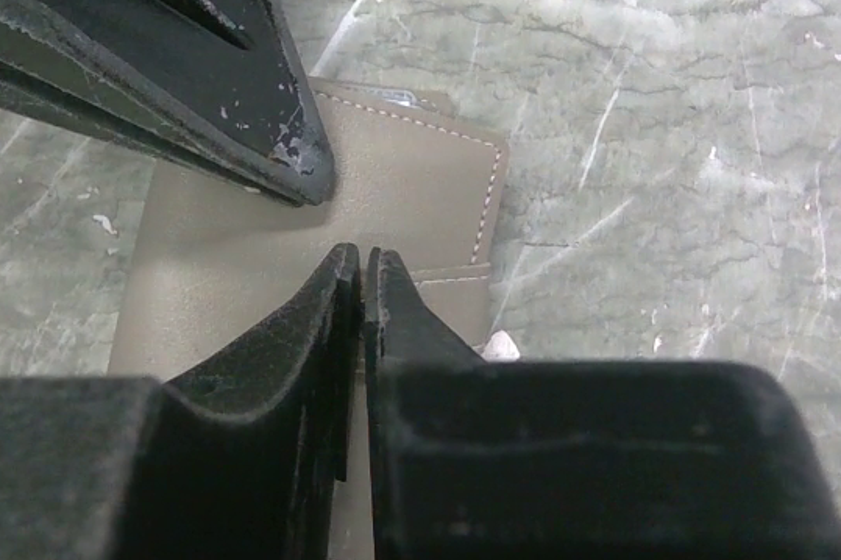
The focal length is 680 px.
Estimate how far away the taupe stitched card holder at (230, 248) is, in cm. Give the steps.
Physical span ~ 8.1 cm
Edge pixels: (143, 219), (486, 257)
Span in the image = sqrt((486 - 143)**2 + (257 - 219)**2) = 345 px
Depth = focal length * physical span / span in the image = 680 * 8.1 / 345 = 16.0 cm
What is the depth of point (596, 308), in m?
0.178
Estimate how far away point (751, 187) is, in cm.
19.2
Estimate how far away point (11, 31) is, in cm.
9.5
